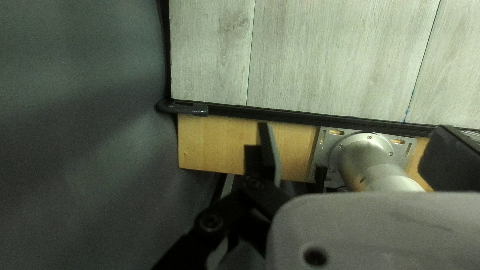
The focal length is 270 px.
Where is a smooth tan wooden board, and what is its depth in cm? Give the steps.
Location: (339, 48)
Opposite edges: (252, 46), (421, 60)
Apparent size = √((421 − 252)² + (60 − 46)²) = 170 px
Physical size ≈ 30.3 cm
Distance = focal length × physical size / apparent size = 270 × 30.3 / 170 = 48.1 cm
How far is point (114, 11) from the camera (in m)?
0.380
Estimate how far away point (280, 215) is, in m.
0.078
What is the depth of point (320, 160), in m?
0.562
